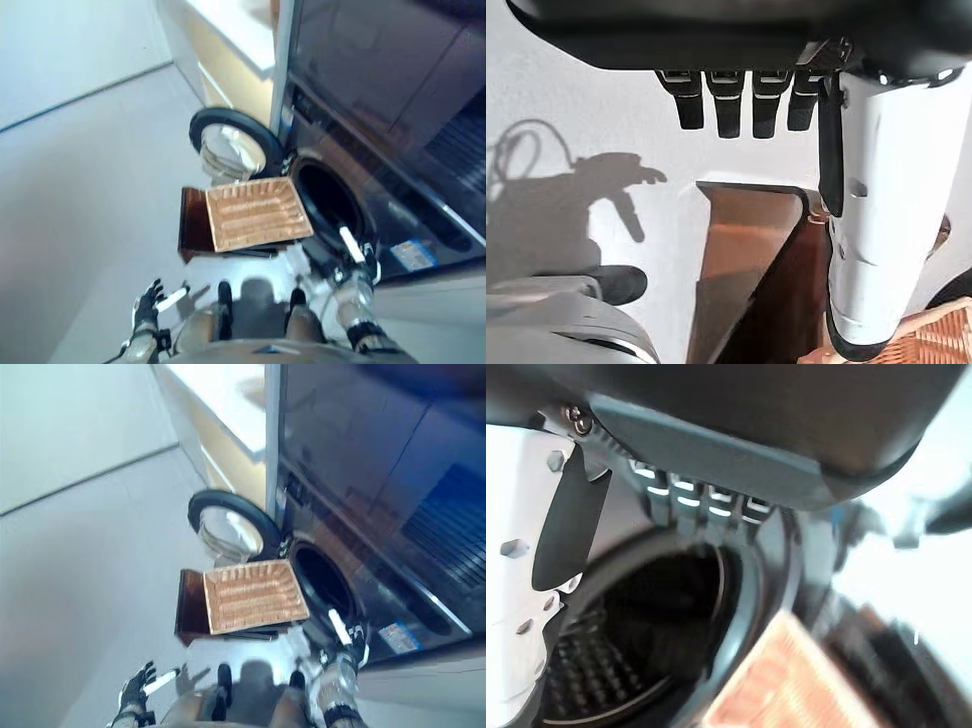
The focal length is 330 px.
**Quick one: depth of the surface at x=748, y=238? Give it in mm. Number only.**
685

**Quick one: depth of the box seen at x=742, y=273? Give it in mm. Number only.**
669

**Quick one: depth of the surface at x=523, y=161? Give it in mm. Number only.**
539

